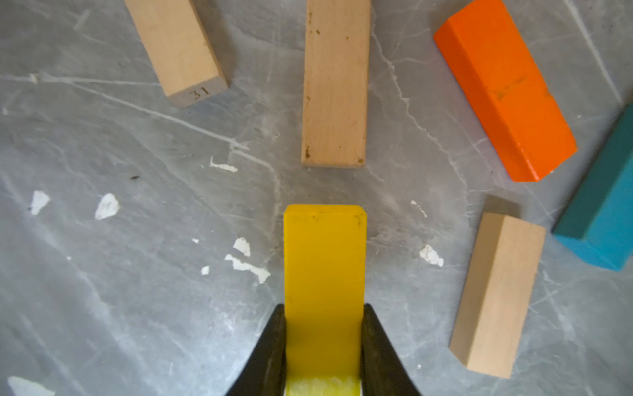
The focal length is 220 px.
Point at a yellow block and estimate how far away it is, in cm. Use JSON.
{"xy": [324, 230], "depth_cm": 7.9}
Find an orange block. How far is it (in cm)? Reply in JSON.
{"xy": [484, 50], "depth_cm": 10.9}
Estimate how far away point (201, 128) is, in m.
0.11
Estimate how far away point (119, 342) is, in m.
0.11
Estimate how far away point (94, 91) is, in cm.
10.5
